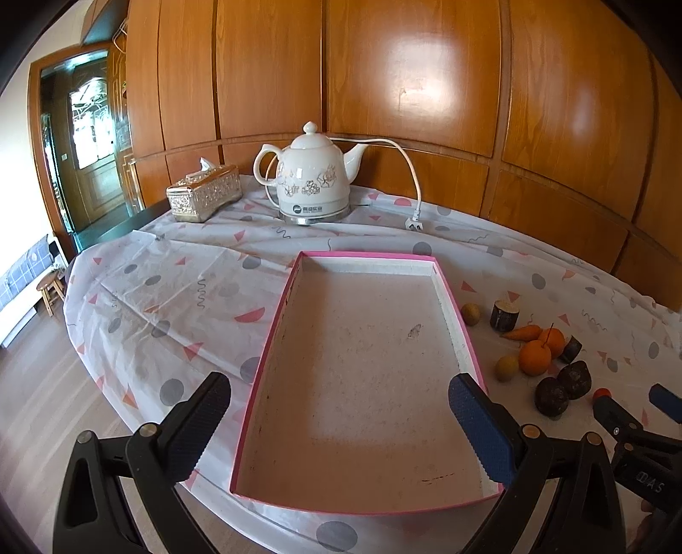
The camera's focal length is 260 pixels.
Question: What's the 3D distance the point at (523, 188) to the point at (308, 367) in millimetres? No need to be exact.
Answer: 528 mm

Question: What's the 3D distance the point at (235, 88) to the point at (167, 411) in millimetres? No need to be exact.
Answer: 783 mm

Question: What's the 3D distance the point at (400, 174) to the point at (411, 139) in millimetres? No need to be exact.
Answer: 85 mm

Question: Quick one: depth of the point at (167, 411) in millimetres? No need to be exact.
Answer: 197 mm

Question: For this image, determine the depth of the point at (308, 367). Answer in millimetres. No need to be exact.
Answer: 242 mm

